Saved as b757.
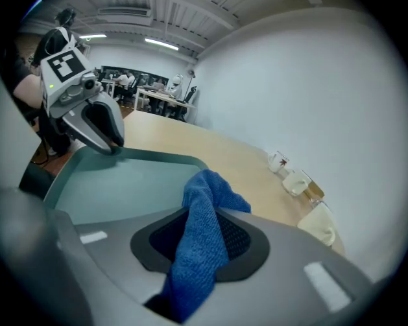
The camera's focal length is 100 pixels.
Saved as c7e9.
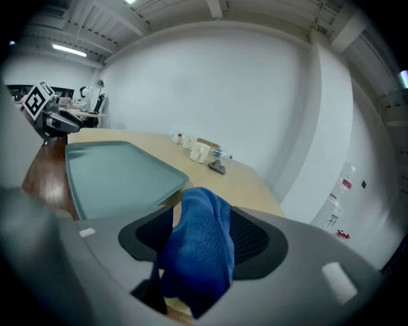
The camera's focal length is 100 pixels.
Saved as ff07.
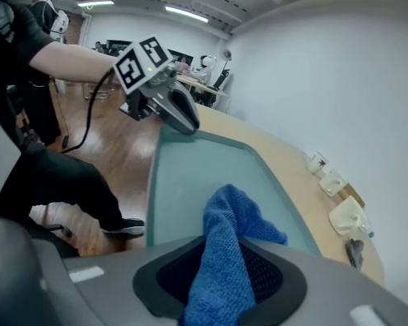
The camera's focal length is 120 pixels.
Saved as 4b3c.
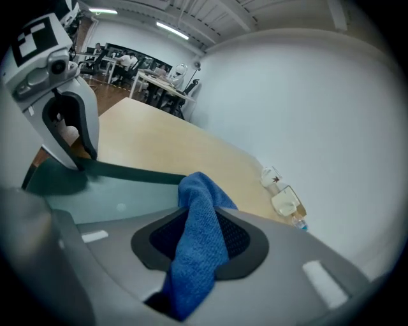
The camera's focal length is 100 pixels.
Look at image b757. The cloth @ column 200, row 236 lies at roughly 7.0 centimeters from the camera.
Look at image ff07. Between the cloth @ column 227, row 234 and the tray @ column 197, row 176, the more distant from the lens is the tray.
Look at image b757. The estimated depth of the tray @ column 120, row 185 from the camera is 11.0 centimeters.
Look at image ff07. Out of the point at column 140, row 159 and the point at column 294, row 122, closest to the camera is the point at column 294, row 122.
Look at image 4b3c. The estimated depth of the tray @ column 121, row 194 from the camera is 9.7 centimeters.
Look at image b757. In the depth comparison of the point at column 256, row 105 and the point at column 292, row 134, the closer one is the point at column 292, row 134.
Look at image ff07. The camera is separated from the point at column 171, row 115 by 22.1 centimeters.
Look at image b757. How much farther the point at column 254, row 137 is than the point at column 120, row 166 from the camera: 80.9 centimeters.
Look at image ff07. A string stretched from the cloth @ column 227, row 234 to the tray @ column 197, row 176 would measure 11.0 centimeters.
